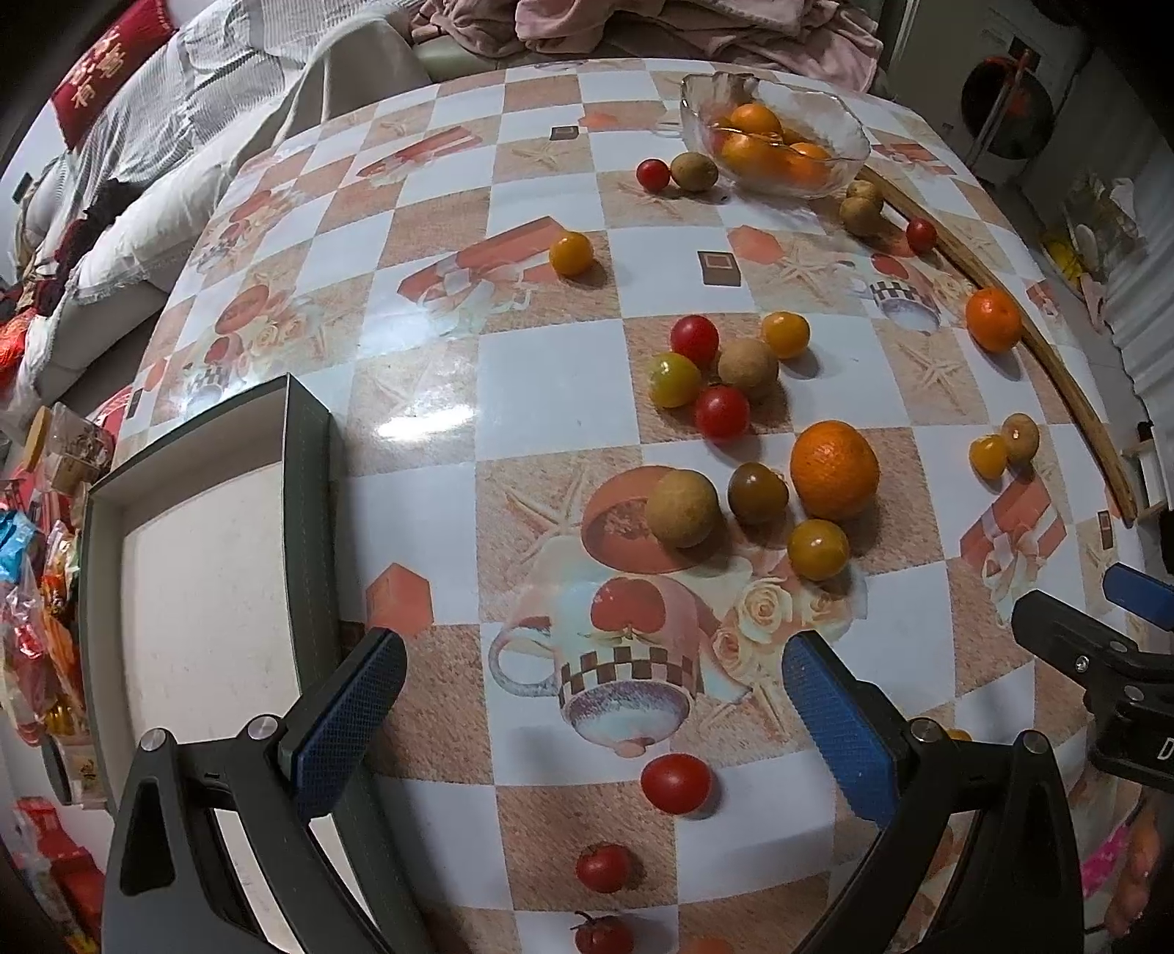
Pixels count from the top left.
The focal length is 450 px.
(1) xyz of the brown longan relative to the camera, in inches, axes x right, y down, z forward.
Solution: (1.2, 0.1, 5.8)
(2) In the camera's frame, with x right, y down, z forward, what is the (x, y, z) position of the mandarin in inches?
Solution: (3.3, -0.4, 5.5)
